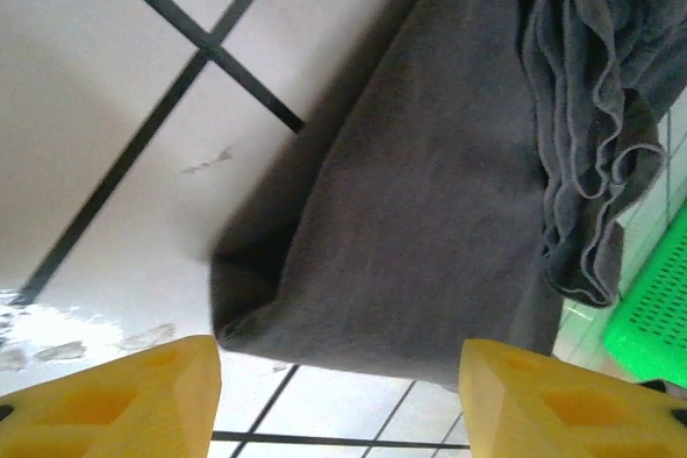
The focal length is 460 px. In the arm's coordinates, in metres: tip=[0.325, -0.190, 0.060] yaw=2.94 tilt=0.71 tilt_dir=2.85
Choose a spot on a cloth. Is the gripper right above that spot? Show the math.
Cloth: pixel (463, 201)
Spot straight below the gripper: (219, 248)
Error right in the image ~ 0.082 m
Error up in the image ~ -0.008 m (measured in the arm's xy plane; from this camera angle, the point appears above the landing spot)
Image right, in the arm's axes = (cos(yaw), sin(yaw)) = (cos(2.94), sin(2.94)) = (-0.980, 0.200)
Image up, in the arm's axes = (-sin(yaw), cos(yaw)) = (-0.200, -0.980)
Move = error right * image right + error up * image up = 0.082 * (-0.980, 0.200) + (-0.008) * (-0.200, -0.980) = (-0.079, 0.024) m
Goal = tip + move = (0.325, -0.190) + (-0.079, 0.024) = (0.246, -0.166) m
Length of the move = sqrt((-0.079)**2 + 0.024**2) = 0.083 m
Lined up (within 0.02 m)? 0.083 >= 0.02, so no
